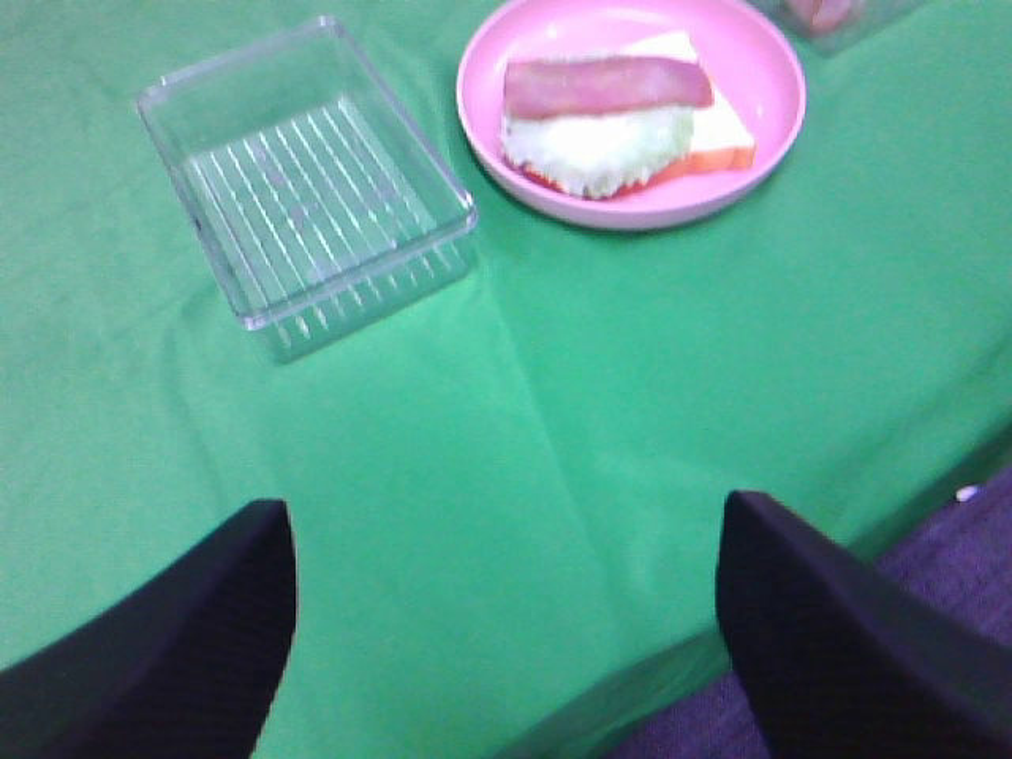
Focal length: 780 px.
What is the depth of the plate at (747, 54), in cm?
45.7
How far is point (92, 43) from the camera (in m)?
0.568
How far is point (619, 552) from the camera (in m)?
0.356
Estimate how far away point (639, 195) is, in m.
0.459
